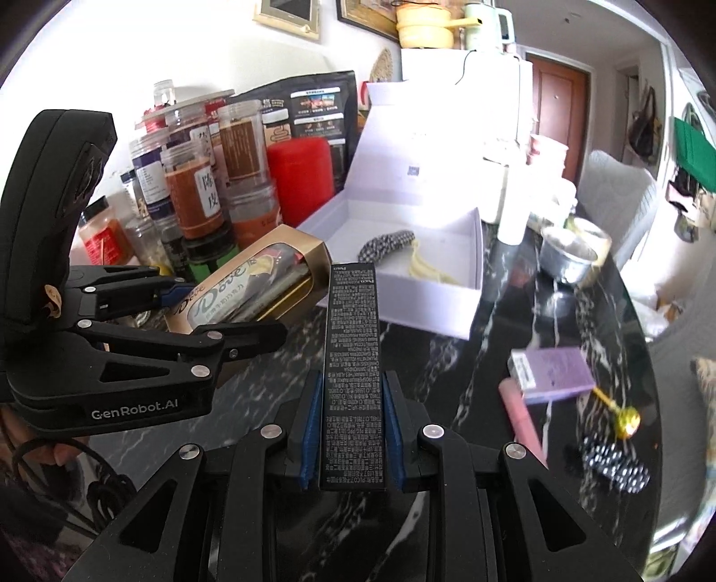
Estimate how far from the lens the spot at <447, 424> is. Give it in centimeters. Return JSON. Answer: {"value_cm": 19.4}
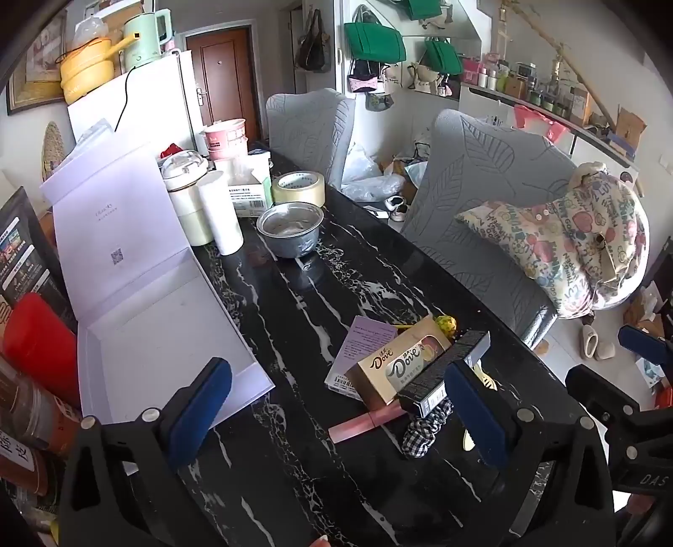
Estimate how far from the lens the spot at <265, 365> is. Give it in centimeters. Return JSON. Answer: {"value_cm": 26.7}
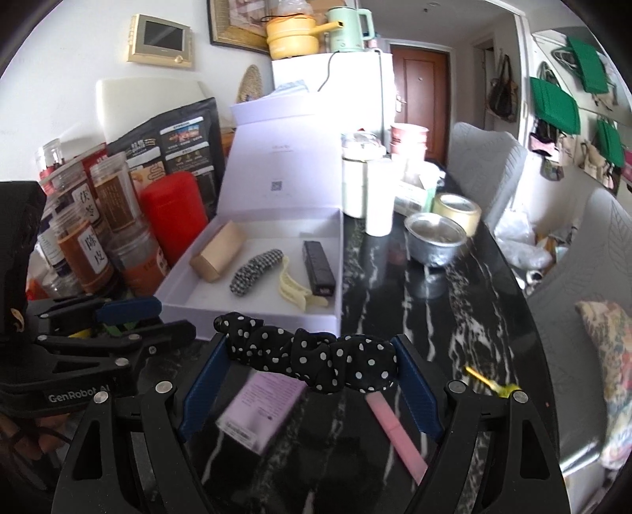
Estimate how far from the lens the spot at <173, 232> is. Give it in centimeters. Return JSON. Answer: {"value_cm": 33.1}
